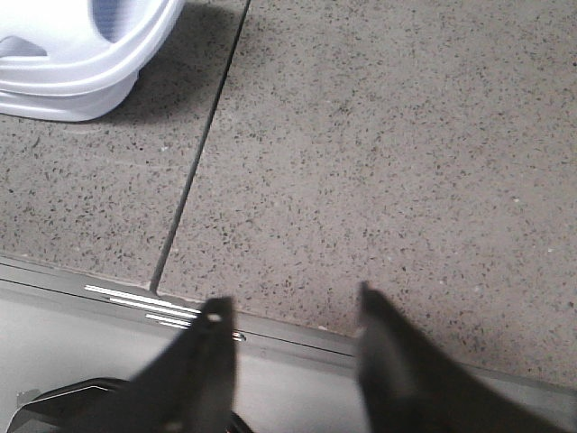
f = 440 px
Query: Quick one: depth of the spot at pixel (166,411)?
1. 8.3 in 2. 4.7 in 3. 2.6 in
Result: 3. 2.6 in
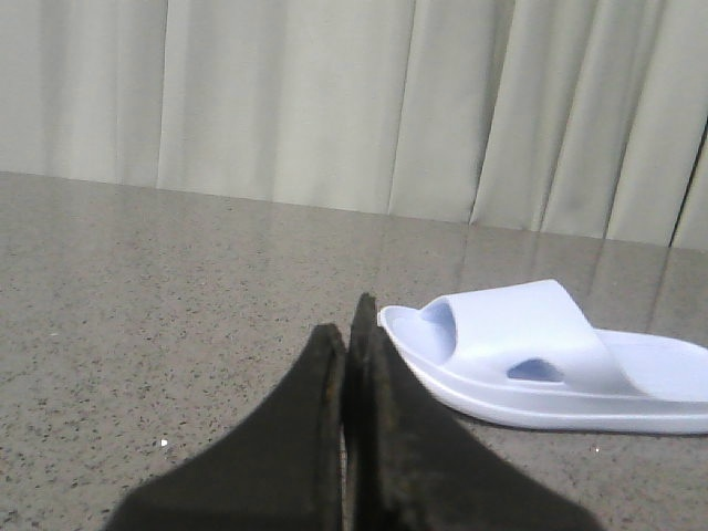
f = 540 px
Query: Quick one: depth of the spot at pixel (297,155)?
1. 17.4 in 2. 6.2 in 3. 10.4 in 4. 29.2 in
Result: 4. 29.2 in
